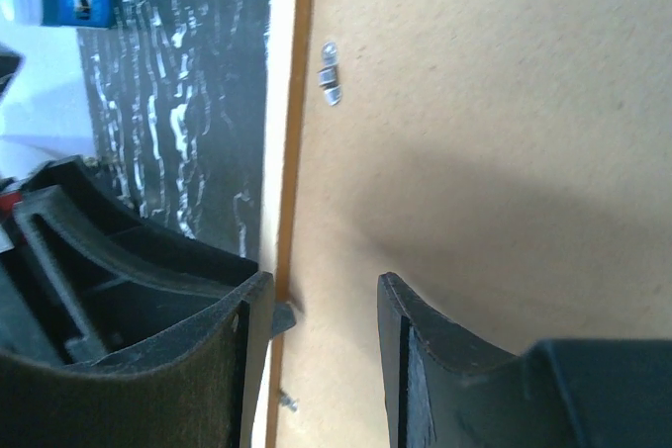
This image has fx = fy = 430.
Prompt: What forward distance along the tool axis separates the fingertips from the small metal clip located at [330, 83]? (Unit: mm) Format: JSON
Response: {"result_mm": 70}

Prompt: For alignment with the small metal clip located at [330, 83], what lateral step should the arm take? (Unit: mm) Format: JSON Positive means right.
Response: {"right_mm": 3}

